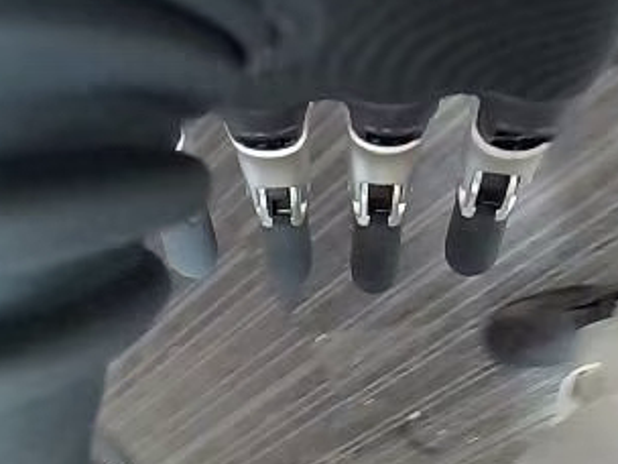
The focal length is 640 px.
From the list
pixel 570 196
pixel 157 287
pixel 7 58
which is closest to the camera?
pixel 7 58

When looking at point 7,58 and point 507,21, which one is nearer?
point 7,58

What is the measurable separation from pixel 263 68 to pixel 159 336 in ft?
2.30

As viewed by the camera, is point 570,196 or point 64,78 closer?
point 64,78

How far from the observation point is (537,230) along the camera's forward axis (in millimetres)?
582

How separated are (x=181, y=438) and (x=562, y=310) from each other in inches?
18.23

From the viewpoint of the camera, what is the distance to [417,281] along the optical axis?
62.4 cm

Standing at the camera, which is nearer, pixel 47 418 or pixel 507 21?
pixel 47 418

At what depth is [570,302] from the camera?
577 mm

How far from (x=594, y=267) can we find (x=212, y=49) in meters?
0.57

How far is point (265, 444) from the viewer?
718 mm

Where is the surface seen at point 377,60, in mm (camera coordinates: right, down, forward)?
(8, -20, 83)

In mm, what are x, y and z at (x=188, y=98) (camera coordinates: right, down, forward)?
(-12, -12, 65)

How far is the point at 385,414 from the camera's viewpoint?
26.04 inches

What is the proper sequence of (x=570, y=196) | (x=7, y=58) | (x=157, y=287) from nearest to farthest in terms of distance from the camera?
(x=7, y=58) → (x=157, y=287) → (x=570, y=196)

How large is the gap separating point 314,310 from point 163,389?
22.7 centimetres

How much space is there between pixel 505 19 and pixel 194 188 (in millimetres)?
41

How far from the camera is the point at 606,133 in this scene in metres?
0.56

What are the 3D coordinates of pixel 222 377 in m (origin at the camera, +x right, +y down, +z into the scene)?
(-0.099, 0.167, 0.726)

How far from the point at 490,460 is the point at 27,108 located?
65.5 centimetres

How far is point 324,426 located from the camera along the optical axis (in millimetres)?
689

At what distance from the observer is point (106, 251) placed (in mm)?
61

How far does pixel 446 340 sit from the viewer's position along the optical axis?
627 millimetres
